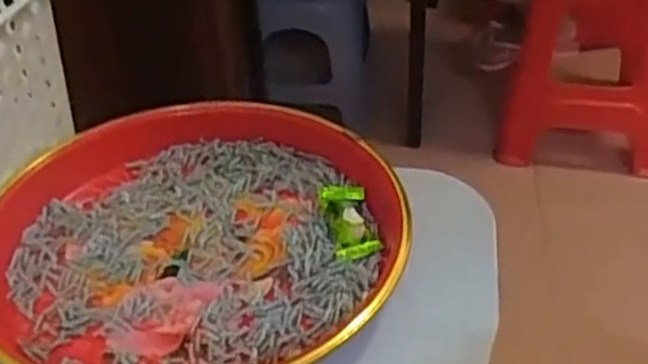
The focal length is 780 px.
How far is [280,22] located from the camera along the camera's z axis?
185.3 cm

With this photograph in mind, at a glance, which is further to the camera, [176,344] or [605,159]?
[605,159]

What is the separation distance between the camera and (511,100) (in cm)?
191.8

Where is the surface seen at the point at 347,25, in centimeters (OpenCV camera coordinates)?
(5.6, -37.0, 186.7)

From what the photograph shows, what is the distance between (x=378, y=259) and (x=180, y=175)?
137 millimetres

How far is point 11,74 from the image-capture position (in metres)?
0.42

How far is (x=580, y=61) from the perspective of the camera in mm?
2161

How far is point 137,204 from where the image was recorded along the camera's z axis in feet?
1.48

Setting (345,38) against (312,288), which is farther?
(345,38)

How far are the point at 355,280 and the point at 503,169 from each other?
1.41 m

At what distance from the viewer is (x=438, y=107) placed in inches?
74.87

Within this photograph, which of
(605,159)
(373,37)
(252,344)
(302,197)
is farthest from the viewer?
(373,37)

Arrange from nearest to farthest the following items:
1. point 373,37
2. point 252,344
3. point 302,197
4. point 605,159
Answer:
point 252,344, point 302,197, point 605,159, point 373,37

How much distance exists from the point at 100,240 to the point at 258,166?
0.330ft

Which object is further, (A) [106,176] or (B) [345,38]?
(B) [345,38]

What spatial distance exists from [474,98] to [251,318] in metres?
1.60

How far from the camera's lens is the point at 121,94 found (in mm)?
1896

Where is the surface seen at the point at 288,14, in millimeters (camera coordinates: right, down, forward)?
(-83, -389, 1839)

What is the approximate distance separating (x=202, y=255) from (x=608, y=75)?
6.710 feet

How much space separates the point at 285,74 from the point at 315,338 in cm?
159.6

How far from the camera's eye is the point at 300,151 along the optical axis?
0.48 meters

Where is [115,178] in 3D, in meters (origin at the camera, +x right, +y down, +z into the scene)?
(-0.124, -0.002, 0.475)

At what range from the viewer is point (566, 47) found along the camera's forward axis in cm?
180.0
